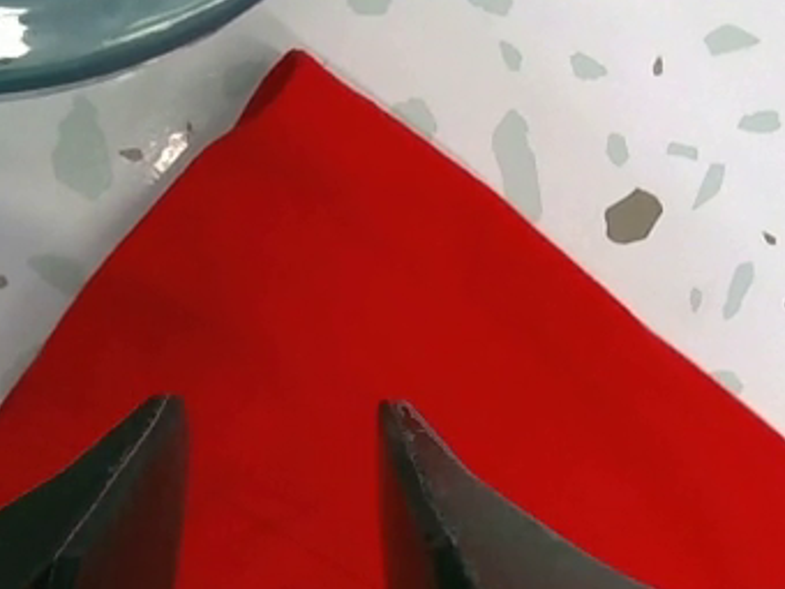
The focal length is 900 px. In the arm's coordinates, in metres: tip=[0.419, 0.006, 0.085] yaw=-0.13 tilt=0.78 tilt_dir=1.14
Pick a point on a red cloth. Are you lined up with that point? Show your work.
Red cloth: pixel (326, 271)
Where the gripper would land if it went straight down: (205, 341)
Error right in the image ≈ 0.031 m
Error up in the image ≈ 0.016 m
Image right, in the arm's axes = (cos(yaw), sin(yaw)) = (cos(-0.13), sin(-0.13)) = (0.992, -0.130)
Image up, in the arm's axes = (-sin(yaw), cos(yaw)) = (0.130, 0.992)
Move = error right × image right + error up × image up = 0.031 × (0.992, -0.130) + 0.016 × (0.130, 0.992) = (0.033, 0.012) m
New position = tip + move = (0.419, 0.006) + (0.033, 0.012) = (0.452, 0.018) m
Distance to move = √(0.033² + 0.012²) = 0.035 m
Lined up (within 0.02 m)? 0.035 ≥ 0.02, so no
